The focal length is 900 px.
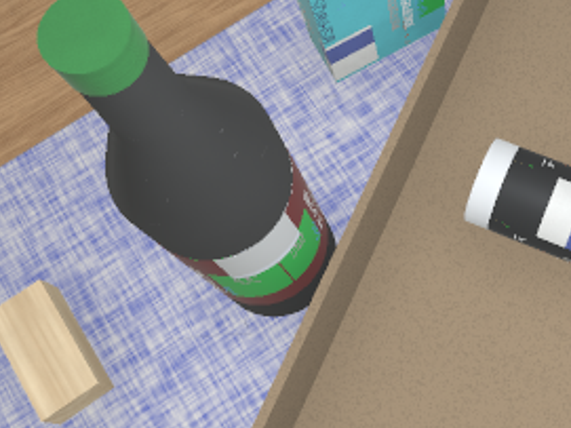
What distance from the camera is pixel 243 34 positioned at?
0.62m

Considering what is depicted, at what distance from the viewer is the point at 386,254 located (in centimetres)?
55.9

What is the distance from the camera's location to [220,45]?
0.63 metres

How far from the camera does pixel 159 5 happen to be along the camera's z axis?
5.533 feet

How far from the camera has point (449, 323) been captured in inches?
21.22

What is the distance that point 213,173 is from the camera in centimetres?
36.6
